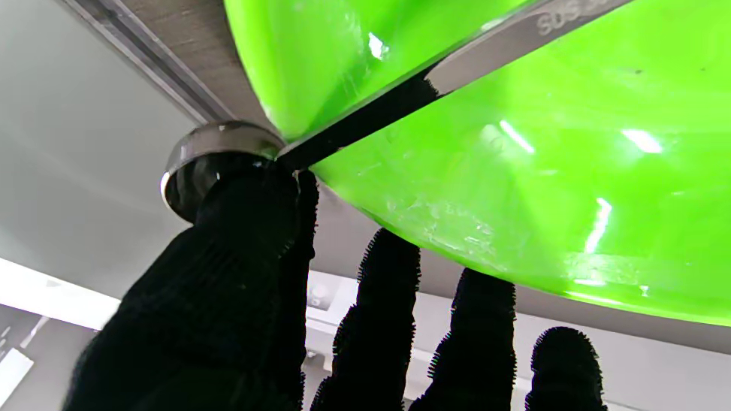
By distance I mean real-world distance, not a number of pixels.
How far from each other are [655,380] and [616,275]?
26.6 centimetres

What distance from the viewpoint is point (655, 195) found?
124mm

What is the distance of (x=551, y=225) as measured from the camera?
129mm

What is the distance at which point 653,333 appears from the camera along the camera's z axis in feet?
1.073

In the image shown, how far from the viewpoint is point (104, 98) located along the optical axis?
144mm

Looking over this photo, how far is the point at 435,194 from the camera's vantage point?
124 mm

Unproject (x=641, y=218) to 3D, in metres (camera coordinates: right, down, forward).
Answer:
(0.081, 0.004, 0.126)

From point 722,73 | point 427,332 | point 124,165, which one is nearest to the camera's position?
point 722,73

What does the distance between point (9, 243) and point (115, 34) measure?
0.375ft

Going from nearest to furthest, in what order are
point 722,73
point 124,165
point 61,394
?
point 722,73 < point 124,165 < point 61,394

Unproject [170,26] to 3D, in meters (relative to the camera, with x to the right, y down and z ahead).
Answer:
(-0.080, -0.074, 0.163)

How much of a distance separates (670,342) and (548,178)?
295 mm

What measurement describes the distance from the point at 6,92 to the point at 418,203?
0.422ft

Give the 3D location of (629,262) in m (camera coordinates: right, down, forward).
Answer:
(0.078, 0.017, 0.127)

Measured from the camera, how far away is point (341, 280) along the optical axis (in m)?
0.479

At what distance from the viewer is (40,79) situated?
0.124m

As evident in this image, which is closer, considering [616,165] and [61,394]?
[616,165]

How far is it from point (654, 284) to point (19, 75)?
20.2 centimetres

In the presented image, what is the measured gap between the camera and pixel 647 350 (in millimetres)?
336

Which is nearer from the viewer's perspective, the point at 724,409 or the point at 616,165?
the point at 616,165

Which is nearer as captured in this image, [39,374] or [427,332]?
[427,332]

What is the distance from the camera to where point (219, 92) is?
200 millimetres
